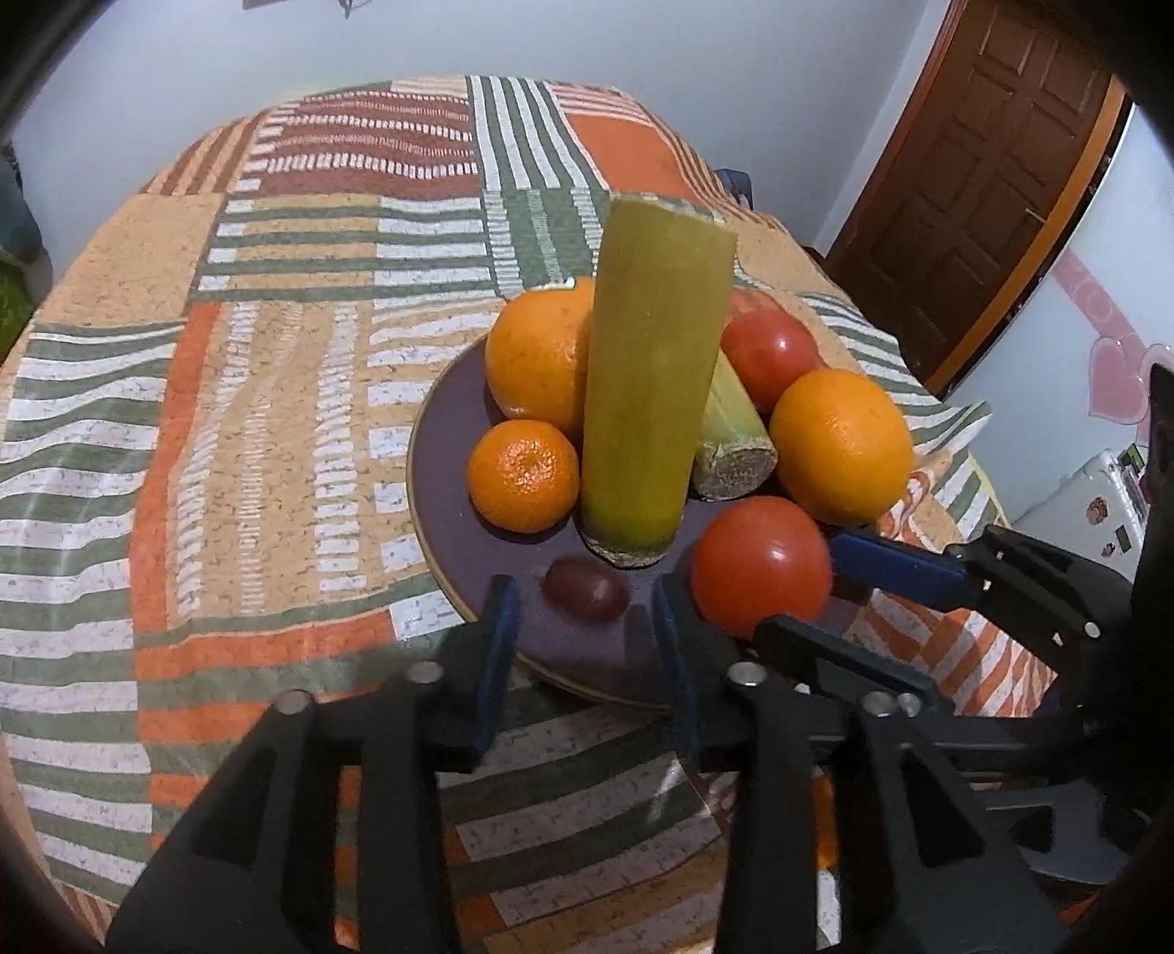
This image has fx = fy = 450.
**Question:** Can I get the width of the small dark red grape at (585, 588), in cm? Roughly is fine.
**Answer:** About 2 centimetres across.

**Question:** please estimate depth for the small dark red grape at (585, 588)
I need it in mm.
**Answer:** About 133 millimetres.

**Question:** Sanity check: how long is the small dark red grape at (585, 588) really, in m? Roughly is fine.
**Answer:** around 0.03 metres

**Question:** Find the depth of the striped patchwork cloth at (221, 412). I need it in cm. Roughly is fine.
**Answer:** That's 15 centimetres.

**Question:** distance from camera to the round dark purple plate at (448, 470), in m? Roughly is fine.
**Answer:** Estimated at 0.15 metres.

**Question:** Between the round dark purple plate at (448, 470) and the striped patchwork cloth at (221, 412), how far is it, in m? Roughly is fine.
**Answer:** Estimated: 0.12 metres.

